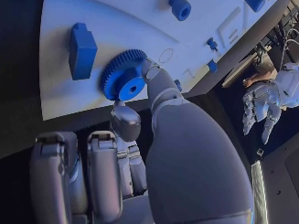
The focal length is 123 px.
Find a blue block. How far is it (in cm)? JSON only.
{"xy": [81, 50], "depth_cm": 5.7}
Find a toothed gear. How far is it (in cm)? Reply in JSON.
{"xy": [123, 78], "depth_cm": 12.1}
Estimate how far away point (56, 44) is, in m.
0.064
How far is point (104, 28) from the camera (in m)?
0.079
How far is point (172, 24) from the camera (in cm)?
10.2
